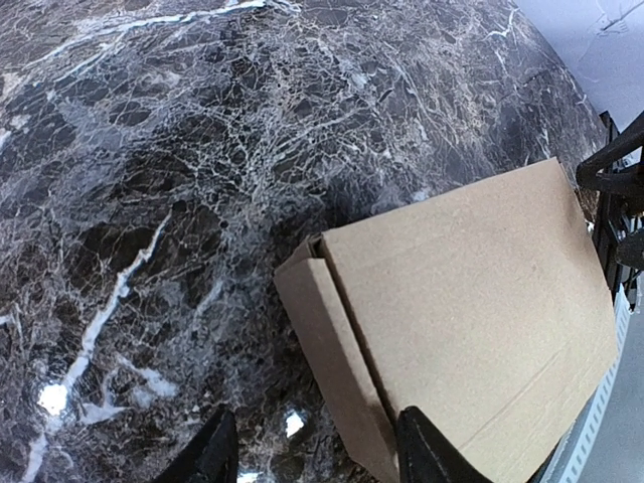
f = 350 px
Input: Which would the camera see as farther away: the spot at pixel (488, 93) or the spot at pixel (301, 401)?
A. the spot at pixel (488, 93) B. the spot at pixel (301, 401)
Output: A.
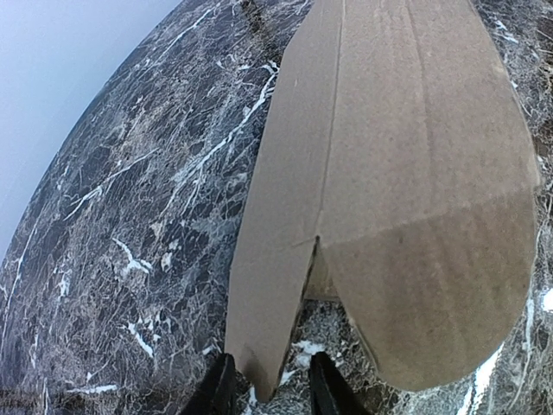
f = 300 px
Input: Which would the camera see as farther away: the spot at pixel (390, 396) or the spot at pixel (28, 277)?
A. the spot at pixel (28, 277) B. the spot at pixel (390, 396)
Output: A.
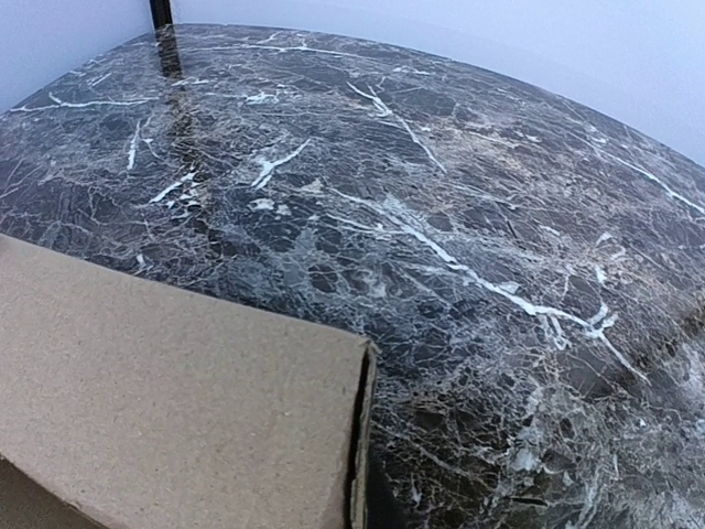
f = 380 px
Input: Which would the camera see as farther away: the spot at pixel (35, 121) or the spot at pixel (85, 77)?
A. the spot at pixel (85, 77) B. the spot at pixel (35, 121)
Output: A.
